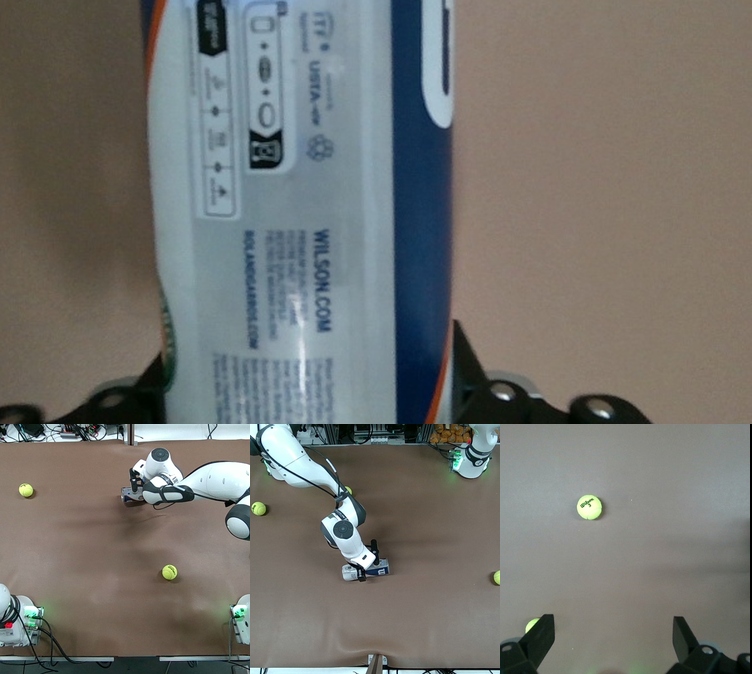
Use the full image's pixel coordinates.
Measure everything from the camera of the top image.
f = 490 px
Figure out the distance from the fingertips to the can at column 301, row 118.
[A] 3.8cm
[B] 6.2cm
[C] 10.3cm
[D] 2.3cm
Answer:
C
